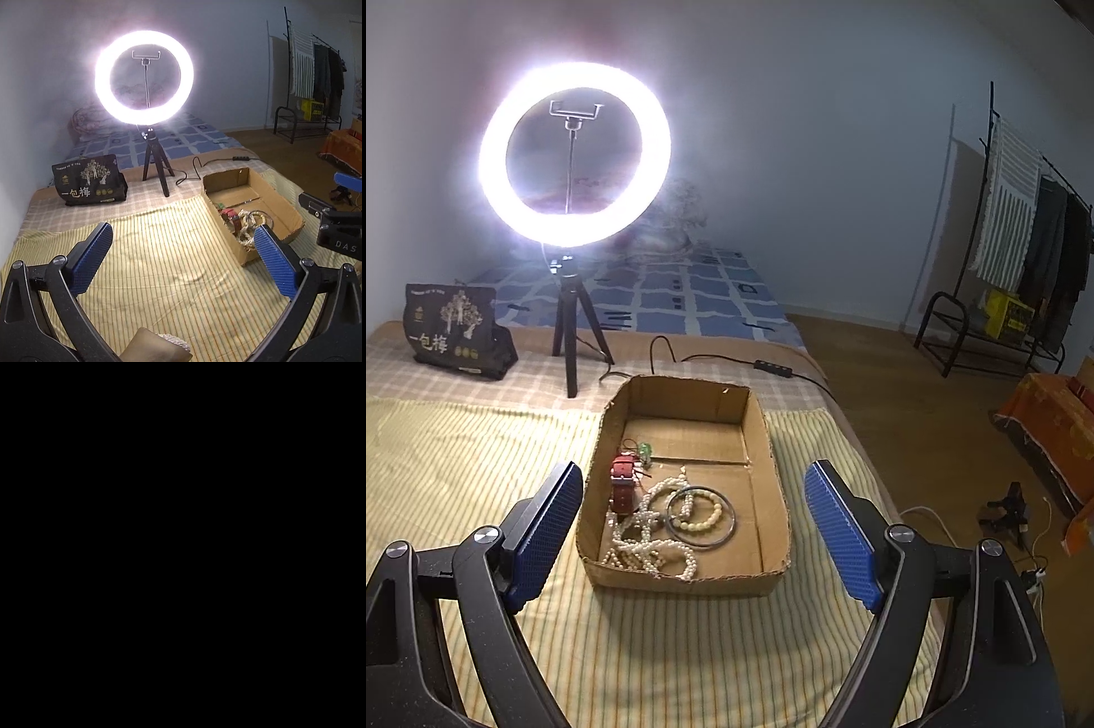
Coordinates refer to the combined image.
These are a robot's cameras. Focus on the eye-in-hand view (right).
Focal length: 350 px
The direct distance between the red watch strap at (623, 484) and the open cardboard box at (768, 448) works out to 6 inches.
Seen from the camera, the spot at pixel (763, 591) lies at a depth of 10 inches.
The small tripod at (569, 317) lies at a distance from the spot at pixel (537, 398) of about 5 inches.
